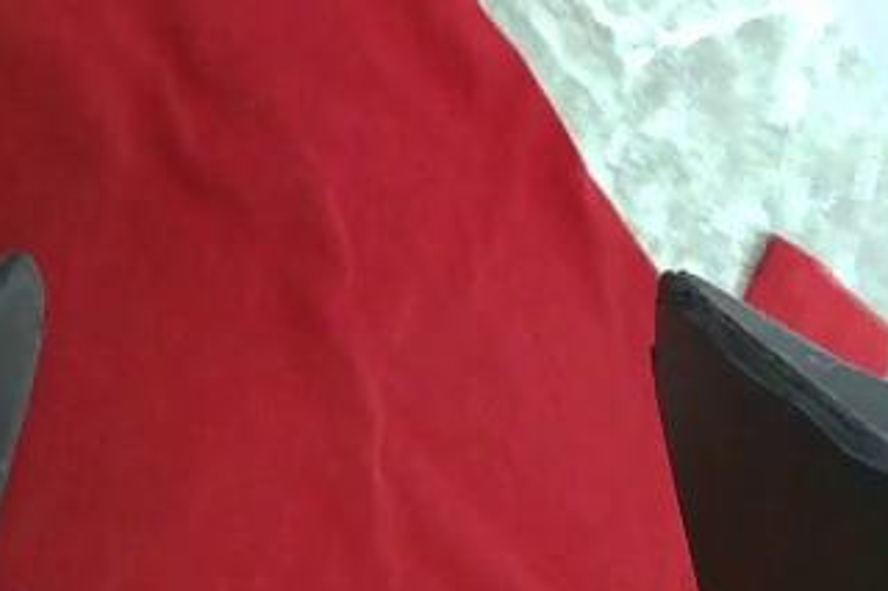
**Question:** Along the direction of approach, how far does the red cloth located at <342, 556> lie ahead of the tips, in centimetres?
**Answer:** 3.5 cm

